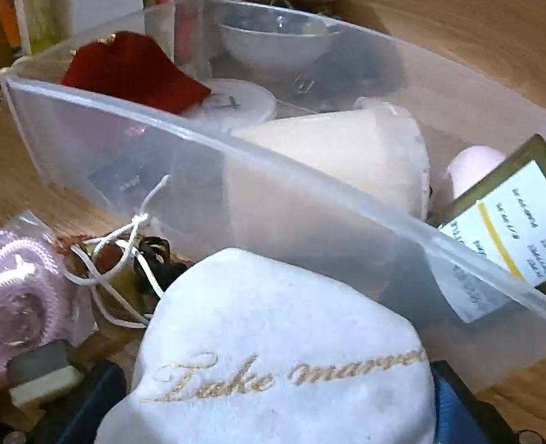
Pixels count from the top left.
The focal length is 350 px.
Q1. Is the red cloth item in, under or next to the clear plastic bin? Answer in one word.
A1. In

Q2. 5 cm: is the spot at pixel <514, 391> farther than that from the camera?
A2. yes

Q3. I want to know how far the white velvet pouch near <270, 413> is from the camera. (in centimetres) Leave out the unit.
A3. 7.1

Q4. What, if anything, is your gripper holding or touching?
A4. A white fabric pouch with gold lettering

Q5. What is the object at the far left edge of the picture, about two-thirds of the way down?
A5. It is a coil of pale pink cord in clear plastic wrapping.

